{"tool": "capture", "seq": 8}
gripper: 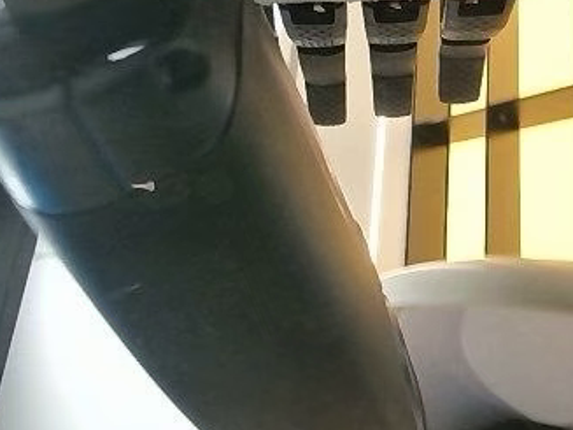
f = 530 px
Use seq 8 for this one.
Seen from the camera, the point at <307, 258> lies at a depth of 2.5 in.
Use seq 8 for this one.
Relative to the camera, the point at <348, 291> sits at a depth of 2.8 in.
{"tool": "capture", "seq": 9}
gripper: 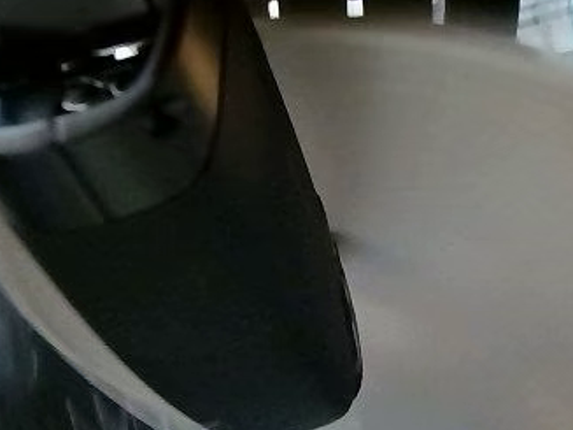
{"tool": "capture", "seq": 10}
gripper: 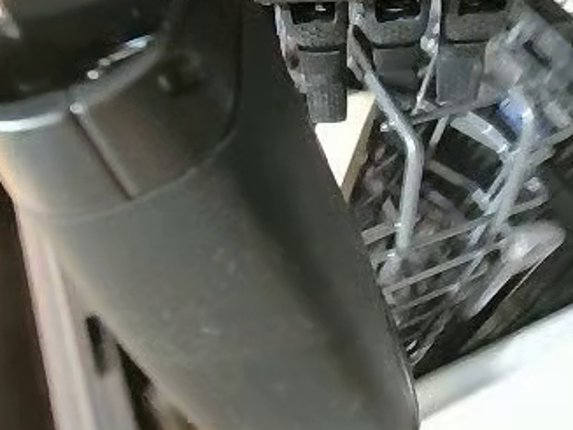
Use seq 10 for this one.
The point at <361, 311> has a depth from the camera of 3.6 in.
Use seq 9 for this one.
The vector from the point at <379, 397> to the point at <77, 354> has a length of 3.7 in.
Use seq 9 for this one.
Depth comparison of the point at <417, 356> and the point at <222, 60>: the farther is the point at <417, 356>.
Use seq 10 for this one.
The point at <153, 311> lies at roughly 3.1 in from the camera.
